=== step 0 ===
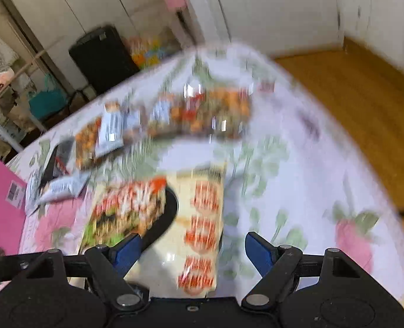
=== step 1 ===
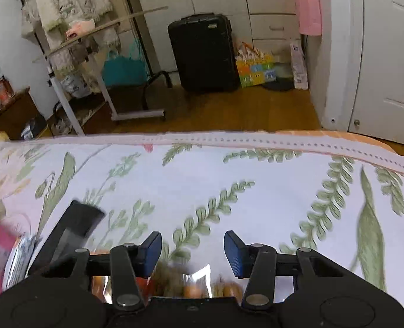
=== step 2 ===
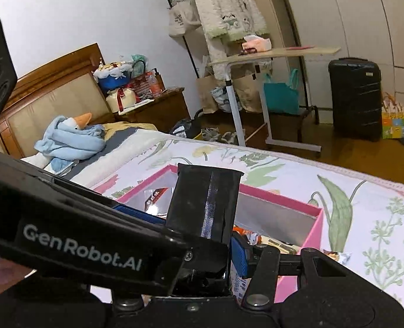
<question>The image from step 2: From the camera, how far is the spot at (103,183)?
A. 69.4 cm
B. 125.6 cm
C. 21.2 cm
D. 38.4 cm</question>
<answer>A. 69.4 cm</answer>
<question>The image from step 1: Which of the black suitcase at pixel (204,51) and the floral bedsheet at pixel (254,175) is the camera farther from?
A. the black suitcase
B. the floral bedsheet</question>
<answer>A. the black suitcase</answer>
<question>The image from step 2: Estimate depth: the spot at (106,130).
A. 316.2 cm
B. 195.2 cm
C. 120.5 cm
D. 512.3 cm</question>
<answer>C. 120.5 cm</answer>
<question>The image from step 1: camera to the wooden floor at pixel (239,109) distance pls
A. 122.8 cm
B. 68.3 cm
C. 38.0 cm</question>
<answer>A. 122.8 cm</answer>
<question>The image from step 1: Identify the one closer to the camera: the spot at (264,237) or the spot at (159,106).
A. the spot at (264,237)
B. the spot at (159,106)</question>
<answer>A. the spot at (264,237)</answer>
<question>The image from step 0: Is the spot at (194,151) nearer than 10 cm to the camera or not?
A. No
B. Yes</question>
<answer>A. No</answer>
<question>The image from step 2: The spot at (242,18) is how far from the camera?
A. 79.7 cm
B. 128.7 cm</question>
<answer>B. 128.7 cm</answer>
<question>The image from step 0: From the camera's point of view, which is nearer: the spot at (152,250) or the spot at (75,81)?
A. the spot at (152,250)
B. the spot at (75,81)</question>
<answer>A. the spot at (152,250)</answer>
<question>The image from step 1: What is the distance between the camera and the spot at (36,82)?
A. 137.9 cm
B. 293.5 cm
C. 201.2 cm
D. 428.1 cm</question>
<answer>A. 137.9 cm</answer>
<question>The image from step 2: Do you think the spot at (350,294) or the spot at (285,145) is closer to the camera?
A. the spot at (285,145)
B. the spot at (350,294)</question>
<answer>B. the spot at (350,294)</answer>
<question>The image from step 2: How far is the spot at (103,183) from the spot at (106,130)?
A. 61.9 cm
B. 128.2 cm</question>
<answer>A. 61.9 cm</answer>
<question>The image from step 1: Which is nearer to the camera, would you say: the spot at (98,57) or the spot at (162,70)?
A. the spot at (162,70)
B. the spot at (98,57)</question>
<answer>B. the spot at (98,57)</answer>
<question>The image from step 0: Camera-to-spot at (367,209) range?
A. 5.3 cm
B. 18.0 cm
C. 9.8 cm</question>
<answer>B. 18.0 cm</answer>
